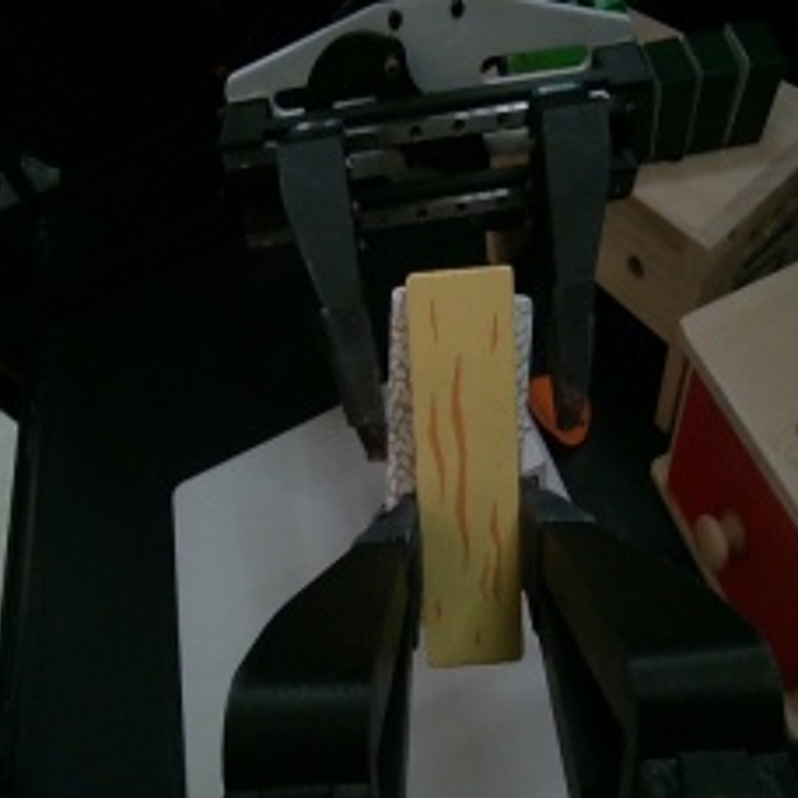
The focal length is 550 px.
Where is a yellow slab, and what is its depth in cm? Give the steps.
Pixel: (456, 323)
Edge pixels: (417, 468), (515, 464)
Apparent size = √((515 - 417)² + (468 - 464)²) = 98 px
True size ≈ 2.3 cm
Distance = focal length × true size / apparent size = 550 × 2.3 / 98 = 12.9 cm
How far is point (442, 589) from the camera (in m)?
0.133
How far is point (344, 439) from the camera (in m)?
0.420
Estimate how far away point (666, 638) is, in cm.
7.7
